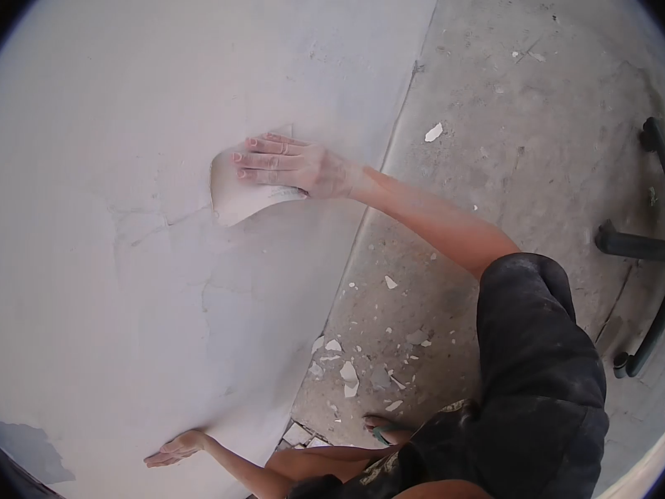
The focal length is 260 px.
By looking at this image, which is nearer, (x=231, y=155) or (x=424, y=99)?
(x=231, y=155)

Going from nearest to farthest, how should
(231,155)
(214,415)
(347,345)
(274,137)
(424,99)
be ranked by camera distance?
(231,155)
(274,137)
(214,415)
(424,99)
(347,345)

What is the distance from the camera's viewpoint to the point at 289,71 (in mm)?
240

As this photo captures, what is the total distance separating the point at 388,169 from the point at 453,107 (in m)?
0.203

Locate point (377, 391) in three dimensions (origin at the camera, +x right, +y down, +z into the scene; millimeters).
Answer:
(118, 382, 602)

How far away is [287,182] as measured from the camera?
277mm

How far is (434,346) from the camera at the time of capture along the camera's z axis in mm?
520

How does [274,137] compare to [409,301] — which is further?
[409,301]

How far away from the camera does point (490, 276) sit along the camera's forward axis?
247 mm

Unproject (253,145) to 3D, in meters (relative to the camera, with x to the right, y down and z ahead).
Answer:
(-0.084, -0.111, 0.247)

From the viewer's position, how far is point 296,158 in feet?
0.881

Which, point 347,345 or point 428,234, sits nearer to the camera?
point 428,234

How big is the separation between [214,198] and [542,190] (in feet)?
1.797

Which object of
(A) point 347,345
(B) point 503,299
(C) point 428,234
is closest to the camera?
(B) point 503,299

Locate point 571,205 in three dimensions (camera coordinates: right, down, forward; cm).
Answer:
(47.7, -8.9, 33.7)

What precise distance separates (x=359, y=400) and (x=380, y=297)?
330 mm

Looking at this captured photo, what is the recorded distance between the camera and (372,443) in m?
0.650

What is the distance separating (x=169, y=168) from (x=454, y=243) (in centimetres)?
32.0

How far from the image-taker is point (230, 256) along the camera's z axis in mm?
300

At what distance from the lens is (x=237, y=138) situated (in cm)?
23.3

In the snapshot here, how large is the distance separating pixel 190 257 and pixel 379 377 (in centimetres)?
54.6

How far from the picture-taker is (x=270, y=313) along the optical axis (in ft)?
1.390

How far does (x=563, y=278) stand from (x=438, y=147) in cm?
36.9
